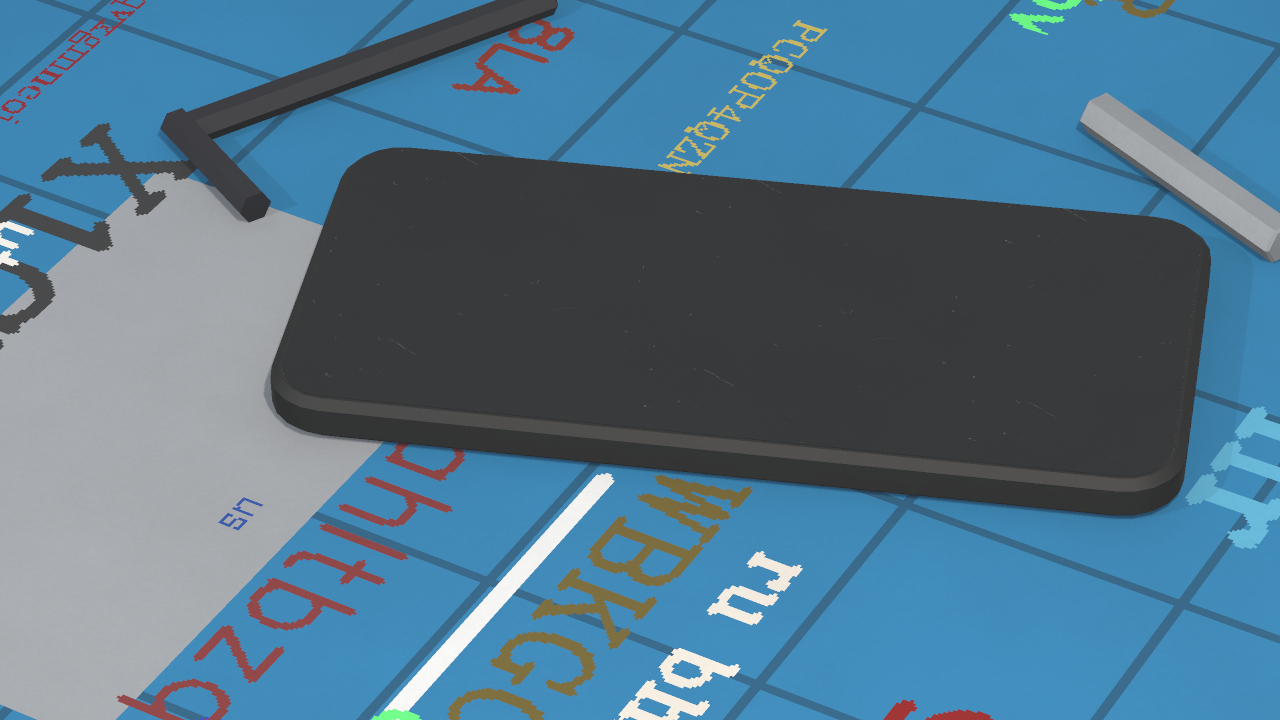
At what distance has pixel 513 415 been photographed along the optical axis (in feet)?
2.595

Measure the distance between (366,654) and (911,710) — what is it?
0.087 meters

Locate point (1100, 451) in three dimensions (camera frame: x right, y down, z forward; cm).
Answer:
(7.6, 1.5, 78.2)

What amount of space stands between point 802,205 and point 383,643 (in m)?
0.125

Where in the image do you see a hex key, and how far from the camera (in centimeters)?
[326, 84], 87.3 centimeters

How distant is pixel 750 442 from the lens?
30.91 inches

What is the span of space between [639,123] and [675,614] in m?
0.134

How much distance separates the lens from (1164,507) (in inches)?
30.83

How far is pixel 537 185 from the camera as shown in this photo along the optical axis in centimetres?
84.0

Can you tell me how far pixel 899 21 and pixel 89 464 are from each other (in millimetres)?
189

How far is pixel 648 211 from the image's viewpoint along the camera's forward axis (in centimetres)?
83.4

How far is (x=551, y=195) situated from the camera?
32.99 inches

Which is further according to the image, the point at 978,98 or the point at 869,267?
the point at 978,98

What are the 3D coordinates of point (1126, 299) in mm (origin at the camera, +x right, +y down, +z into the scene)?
(83, -10, 813)

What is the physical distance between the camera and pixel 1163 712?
745mm

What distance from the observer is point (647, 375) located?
2.620 ft

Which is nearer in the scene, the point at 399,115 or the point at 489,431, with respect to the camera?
the point at 489,431
